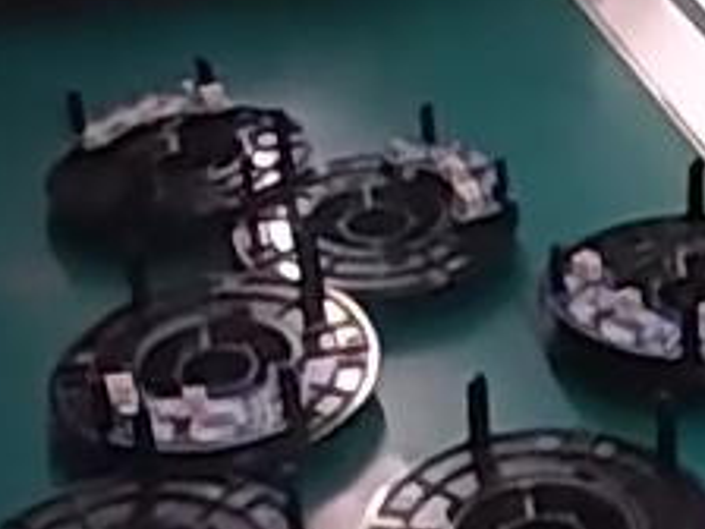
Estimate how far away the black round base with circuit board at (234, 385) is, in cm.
57.5
